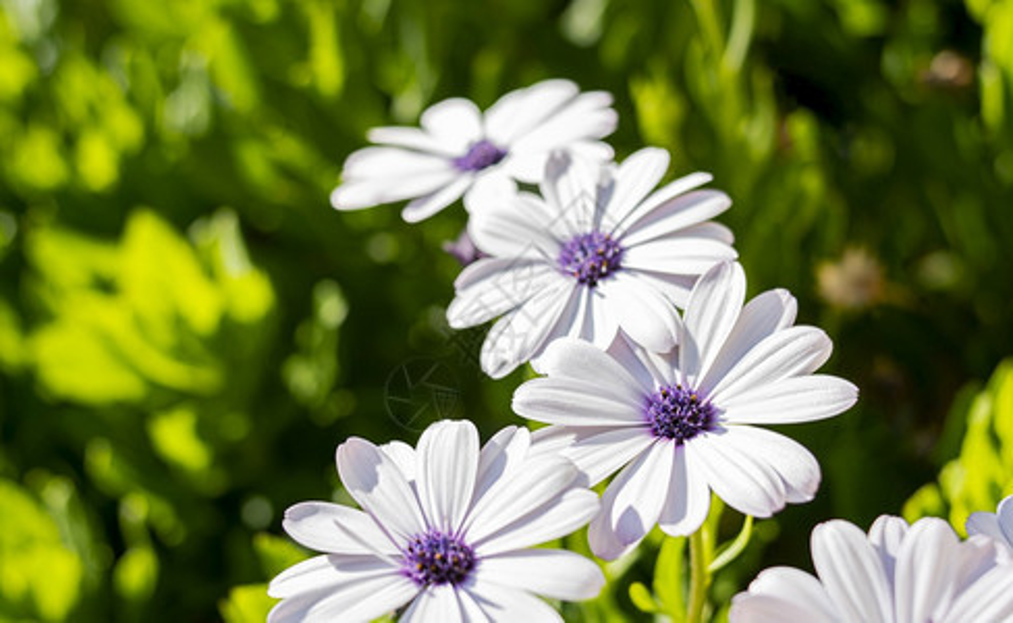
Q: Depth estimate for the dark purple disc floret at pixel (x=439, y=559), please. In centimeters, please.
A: 33.7 centimetres
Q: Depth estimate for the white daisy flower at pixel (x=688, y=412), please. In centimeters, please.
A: 35.0 centimetres
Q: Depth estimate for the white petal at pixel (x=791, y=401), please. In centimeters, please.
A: 34.3 centimetres
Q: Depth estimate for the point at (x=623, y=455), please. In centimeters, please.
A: 34.3 centimetres
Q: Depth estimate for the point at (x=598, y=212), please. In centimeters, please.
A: 40.1 centimetres
